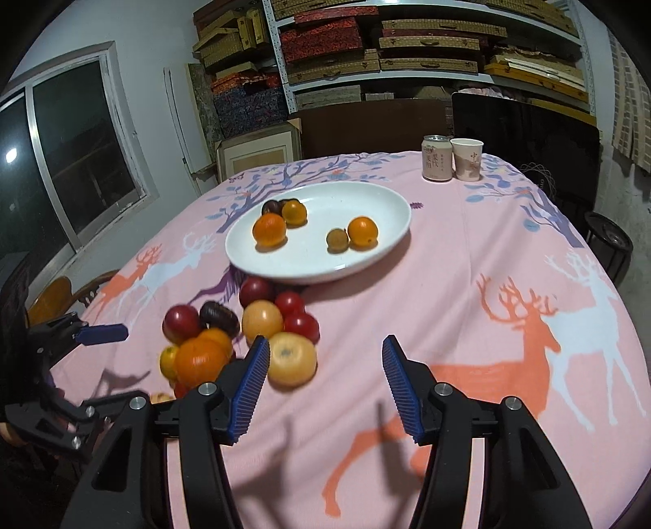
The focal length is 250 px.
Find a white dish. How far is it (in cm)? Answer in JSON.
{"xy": [304, 261], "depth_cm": 30.5}
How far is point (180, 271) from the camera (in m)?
0.358
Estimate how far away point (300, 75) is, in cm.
108.3
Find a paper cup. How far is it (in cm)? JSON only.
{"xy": [466, 149], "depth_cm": 38.9}
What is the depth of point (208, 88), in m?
1.267
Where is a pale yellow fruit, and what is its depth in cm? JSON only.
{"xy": [292, 362], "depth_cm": 17.7}
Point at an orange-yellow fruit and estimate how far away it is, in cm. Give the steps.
Position in the image: (269, 228)
Endpoints: (252, 229), (286, 229)
Size in pixels = 286 − 252 = 34 px
True size ≈ 4.6 cm
Depth = focal length × true size / size in pixels = 250 × 4.6 / 34 = 33.8 cm
